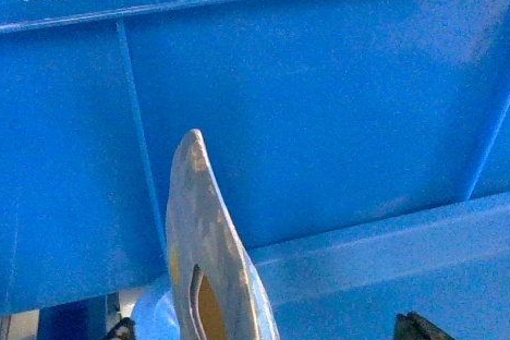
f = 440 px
[INFO] L/R of the blue tray at (480,266) w.r.t. gripper: right
[INFO] fingertip approach offset of the blue tray at (480,266): 0.148m
